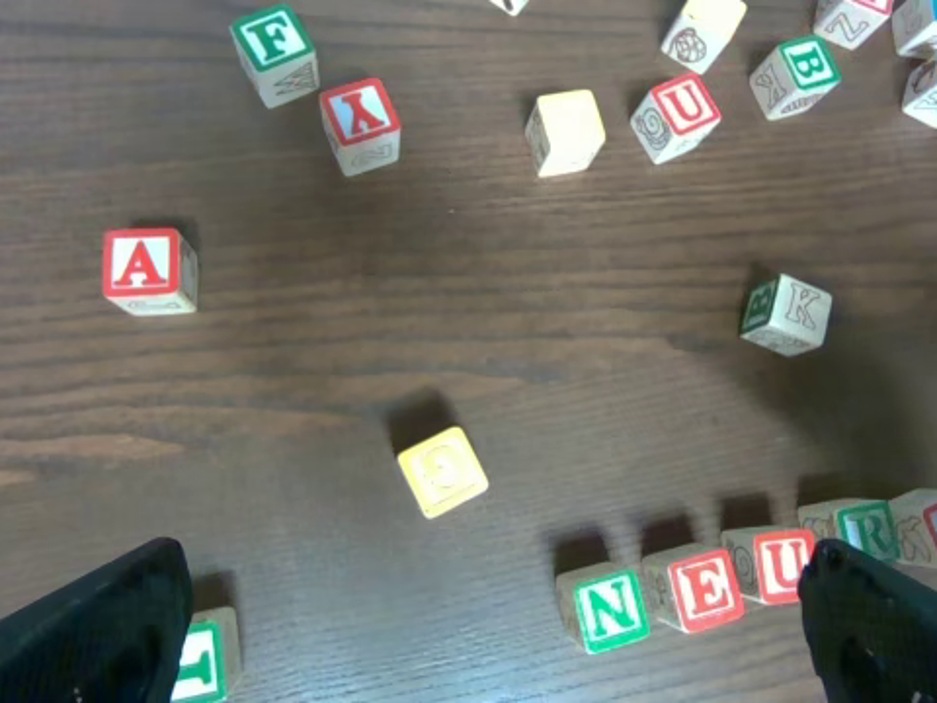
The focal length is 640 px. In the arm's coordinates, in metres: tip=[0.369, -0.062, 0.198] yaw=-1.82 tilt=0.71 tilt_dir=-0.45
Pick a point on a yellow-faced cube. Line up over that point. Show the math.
Yellow-faced cube: pixel (444, 475)
Where the gripper would land: (407, 529)
Gap right in the picture ≈ 0.013 m
Gap up in the picture ≈ 0.024 m
Picture right, in the arm's axes = (cos(yaw), sin(yaw)) = (cos(-1.82), sin(-1.82)) = (-0.247, -0.969)
Picture up, in the arm's axes = (-sin(yaw), cos(yaw)) = (0.969, -0.247)
Move = gap right × picture right + gap up × picture up = 0.013 × (-0.247, -0.969) + 0.024 × (0.969, -0.247) = (0.020, -0.019) m
Goal = tip + move = (0.369, -0.062) + (0.020, -0.019) = (0.389, -0.081) m
Distance to move = √(0.020² + (-0.019)²) = 0.028 m
Lined up before moving (within 0.02 m)? 0.028 ≥ 0.02, so no
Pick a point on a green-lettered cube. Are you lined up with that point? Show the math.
Green-lettered cube: pixel (276, 47)
Where the gripper would land: (407, 529)
Gap right in the picture ≈ -0.073 m
Gap up in the picture ≈ 0.219 m
Picture right, in the arm's axes = (cos(yaw), sin(yaw)) = (cos(-1.82), sin(-1.82)) = (-0.247, -0.969)
Picture up, in the arm's axes = (-sin(yaw), cos(yaw)) = (0.969, -0.247)
Move = gap right × picture right + gap up × picture up = -0.073 × (-0.247, -0.969) + 0.219 × (0.969, -0.247) = (0.230, 0.017) m
Goal = tip + move = (0.369, -0.062) + (0.230, 0.017) = (0.599, -0.045) m
Distance to move = √(0.230² + 0.017²) = 0.231 m
Lined up (within 0.02 m)? 0.231 ≥ 0.02, so no
